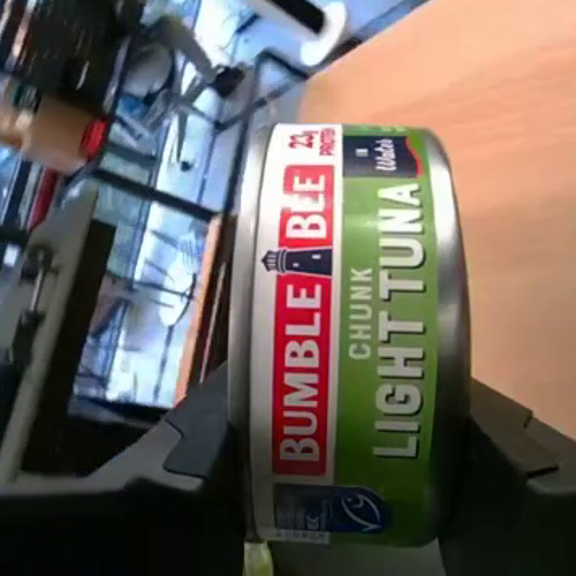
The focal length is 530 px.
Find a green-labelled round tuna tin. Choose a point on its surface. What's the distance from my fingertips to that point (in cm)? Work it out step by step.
Where the fingertips would meet: pixel (340, 374), depth ≈ 10.9 cm
Green-labelled round tuna tin: pixel (350, 314), depth ≈ 7.4 cm
Ahead = object depth - fingertip depth = 7.4 - 10.9 = -3.5 cm
Right of the fingertips ≈ -0.2 cm
Down from the fingertips ≈ -1.4 cm
Total distance = √(ahead² + right² + down²) = √((-3.5)² + (-0.2)² + (-1.4)²) = 3.8 cm
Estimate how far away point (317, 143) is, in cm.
8.7
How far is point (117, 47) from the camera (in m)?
2.016
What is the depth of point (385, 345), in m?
0.073
